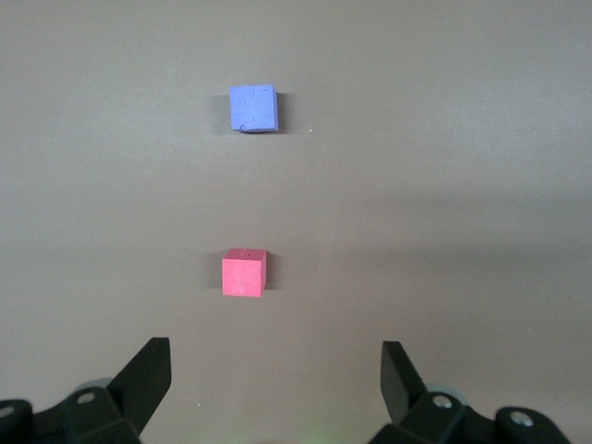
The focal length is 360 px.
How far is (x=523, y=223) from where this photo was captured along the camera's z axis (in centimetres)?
57.6

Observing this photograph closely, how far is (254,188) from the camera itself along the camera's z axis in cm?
58.1

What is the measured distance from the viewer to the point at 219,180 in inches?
22.86

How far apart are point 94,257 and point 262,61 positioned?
1.414 ft

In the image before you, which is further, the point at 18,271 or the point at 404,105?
the point at 18,271

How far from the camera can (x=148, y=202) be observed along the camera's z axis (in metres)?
0.592

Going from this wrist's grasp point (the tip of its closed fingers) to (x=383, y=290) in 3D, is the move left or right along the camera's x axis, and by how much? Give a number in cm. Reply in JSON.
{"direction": "right", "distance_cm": 15.3}

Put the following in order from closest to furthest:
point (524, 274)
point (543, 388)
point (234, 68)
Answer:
point (234, 68) < point (524, 274) < point (543, 388)

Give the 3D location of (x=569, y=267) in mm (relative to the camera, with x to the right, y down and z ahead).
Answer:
(448, 69, 588)

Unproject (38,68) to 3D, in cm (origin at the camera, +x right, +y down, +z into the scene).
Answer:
(-40.8, -24.6, 55.6)

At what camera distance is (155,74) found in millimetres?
552

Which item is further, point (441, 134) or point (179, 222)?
point (179, 222)

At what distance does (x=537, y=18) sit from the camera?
1.699 ft

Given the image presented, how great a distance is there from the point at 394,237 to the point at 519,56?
326 millimetres

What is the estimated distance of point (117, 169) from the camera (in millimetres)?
583

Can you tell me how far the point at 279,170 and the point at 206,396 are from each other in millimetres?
437

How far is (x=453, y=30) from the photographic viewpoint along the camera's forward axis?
0.525 m

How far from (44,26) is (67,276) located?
401mm

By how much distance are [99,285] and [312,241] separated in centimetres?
38.1

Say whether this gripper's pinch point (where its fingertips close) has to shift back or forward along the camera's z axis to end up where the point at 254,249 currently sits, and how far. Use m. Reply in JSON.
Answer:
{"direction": "forward", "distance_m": 0.437}

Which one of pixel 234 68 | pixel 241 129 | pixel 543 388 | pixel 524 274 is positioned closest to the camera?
pixel 241 129

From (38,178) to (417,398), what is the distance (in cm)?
68.4

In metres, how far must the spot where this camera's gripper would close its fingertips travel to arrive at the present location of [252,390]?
0.551

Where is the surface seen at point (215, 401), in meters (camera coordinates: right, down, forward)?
(-0.154, 0.327, 0.662)

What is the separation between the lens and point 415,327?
2.028 ft

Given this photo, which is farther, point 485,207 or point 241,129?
point 485,207

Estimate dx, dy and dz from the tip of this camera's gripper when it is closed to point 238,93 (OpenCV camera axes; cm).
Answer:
(-7.4, -24.6, 33.2)
